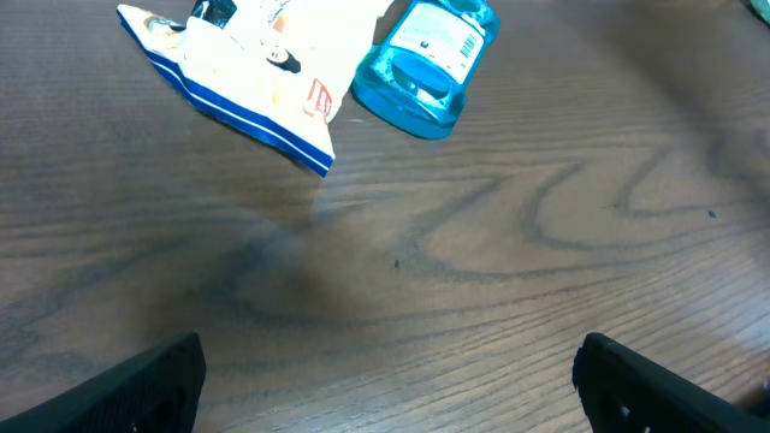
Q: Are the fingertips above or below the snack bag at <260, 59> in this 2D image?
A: The fingertips appear below the snack bag at <260, 59> in the 2D image.
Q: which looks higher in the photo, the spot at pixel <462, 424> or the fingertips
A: The fingertips are higher in the photo.
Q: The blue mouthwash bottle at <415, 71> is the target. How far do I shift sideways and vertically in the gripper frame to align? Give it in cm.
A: Move the gripper 1.8 cm to the right and 4.5 cm up.
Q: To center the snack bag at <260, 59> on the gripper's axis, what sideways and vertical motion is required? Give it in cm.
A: In the tool frame, pointing the fingers straight at the snack bag at <260, 59> calls for a shift of 6.7 cm to the left and 5.7 cm up.
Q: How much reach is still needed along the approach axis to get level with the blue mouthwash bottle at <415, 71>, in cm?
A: Looks like 20.5 cm.
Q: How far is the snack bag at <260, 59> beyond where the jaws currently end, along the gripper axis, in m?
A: 0.149 m more.
